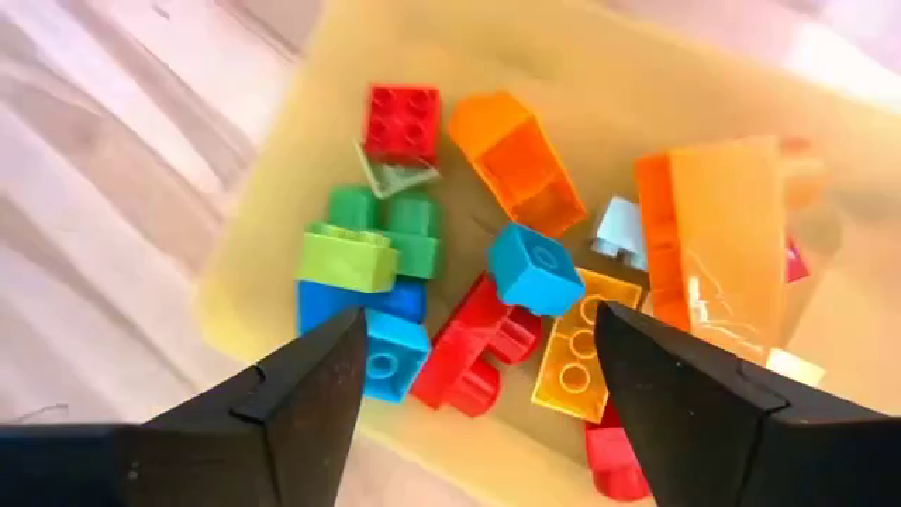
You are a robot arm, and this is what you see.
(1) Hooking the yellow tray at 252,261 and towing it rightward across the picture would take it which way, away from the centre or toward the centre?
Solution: toward the centre
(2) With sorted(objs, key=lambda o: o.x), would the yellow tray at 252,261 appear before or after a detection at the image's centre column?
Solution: before
